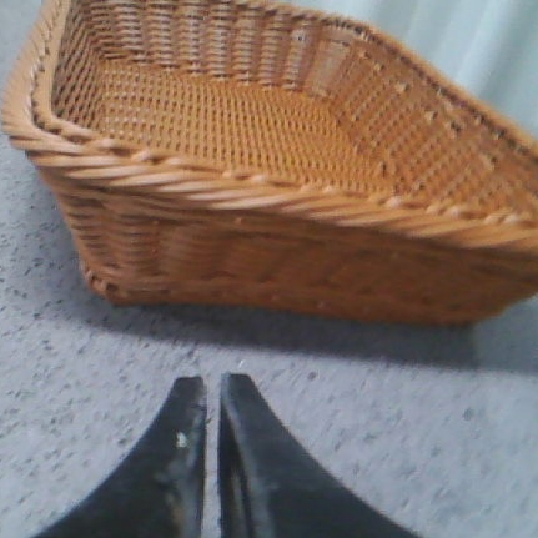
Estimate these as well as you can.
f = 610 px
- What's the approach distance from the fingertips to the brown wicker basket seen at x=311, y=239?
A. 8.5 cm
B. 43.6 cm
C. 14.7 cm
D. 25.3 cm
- A
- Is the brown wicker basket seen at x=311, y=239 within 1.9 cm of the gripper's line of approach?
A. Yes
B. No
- B
